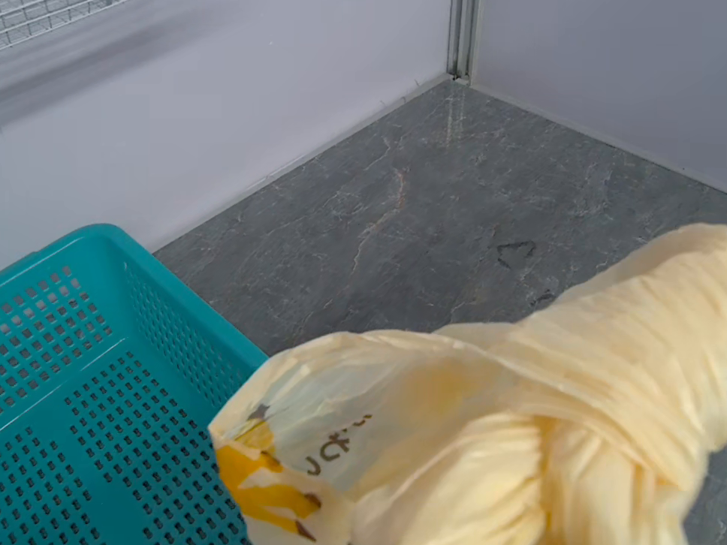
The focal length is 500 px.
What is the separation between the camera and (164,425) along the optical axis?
42.7 cm

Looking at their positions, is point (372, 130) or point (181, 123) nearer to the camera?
point (181, 123)

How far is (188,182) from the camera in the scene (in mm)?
607

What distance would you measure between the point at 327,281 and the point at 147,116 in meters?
0.252

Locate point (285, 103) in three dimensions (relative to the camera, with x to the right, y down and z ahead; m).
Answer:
(-0.101, -0.201, 0.658)

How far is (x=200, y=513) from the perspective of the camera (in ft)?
1.247

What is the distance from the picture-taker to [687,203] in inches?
23.02

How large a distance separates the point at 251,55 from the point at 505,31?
0.393 m

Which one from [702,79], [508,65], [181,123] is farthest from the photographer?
[508,65]

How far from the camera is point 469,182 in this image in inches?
24.96

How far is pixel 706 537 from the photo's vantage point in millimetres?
351

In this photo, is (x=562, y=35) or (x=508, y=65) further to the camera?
(x=508, y=65)

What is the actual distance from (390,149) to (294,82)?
5.84 inches

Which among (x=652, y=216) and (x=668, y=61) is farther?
(x=668, y=61)

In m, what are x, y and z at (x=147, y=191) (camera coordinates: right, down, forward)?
(-0.245, -0.085, 0.574)

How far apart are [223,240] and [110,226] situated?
15.3cm

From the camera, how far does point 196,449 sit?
0.409m

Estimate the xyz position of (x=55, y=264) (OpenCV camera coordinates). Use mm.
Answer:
(-265, -6, 429)

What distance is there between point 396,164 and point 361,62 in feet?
0.525

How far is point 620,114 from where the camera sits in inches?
27.52

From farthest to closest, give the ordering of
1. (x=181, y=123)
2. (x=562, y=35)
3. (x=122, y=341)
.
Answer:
(x=562, y=35), (x=181, y=123), (x=122, y=341)

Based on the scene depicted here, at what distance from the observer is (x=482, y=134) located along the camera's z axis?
70.0cm

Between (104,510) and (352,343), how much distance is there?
0.345m
